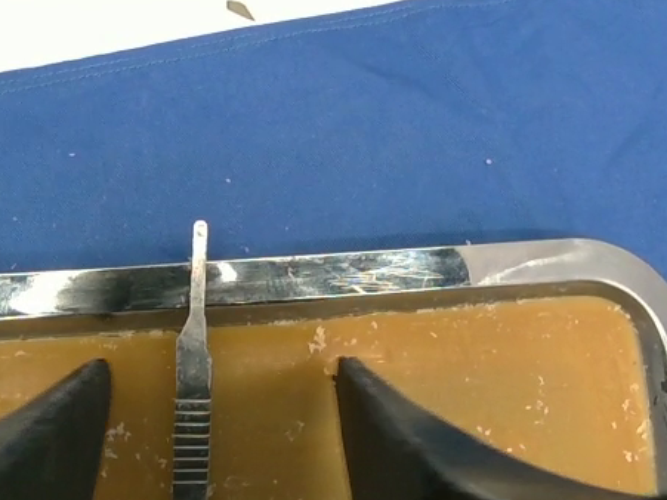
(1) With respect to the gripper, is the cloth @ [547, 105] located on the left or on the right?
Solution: Right.
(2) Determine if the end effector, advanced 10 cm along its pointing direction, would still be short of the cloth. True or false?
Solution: False.
